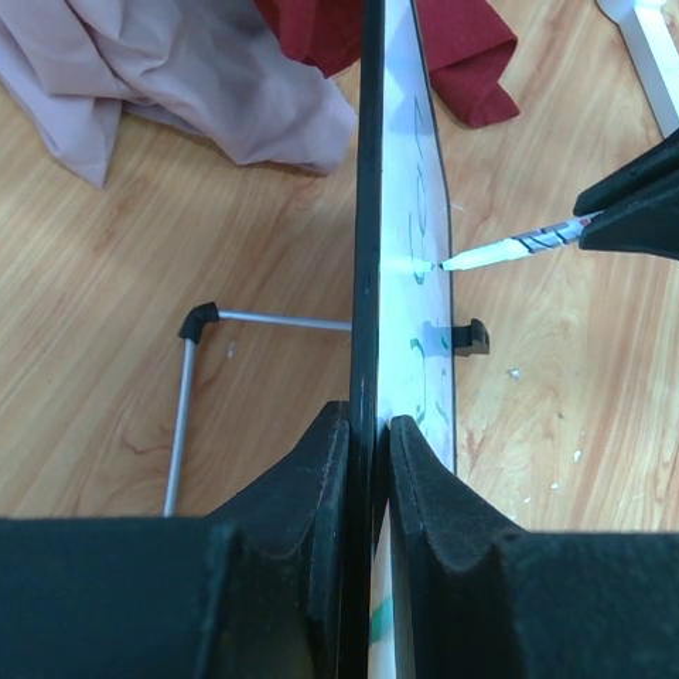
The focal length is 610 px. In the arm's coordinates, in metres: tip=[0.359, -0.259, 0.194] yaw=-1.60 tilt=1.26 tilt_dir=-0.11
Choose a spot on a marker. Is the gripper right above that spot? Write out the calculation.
Marker: pixel (553, 236)
Where the gripper would land: (368, 421)
Gap right in the picture ≈ 0.092 m
Gap up in the picture ≈ 0.101 m
Picture right, in the arm's axes = (cos(yaw), sin(yaw)) = (cos(-1.60), sin(-1.60)) = (-0.029, -1.000)
Picture up, in the arm's axes = (-sin(yaw), cos(yaw)) = (1.000, -0.029)
Move = gap right × picture right + gap up × picture up = 0.092 × (-0.029, -1.000) + 0.101 × (1.000, -0.029) = (0.098, -0.095) m
Target = tip + move = (0.359, -0.259) + (0.098, -0.095) = (0.457, -0.354) m
Length of the move = √(0.098² + (-0.095)²) = 0.136 m
Lined up (within 0.02 m)? 0.136 ≥ 0.02, so no
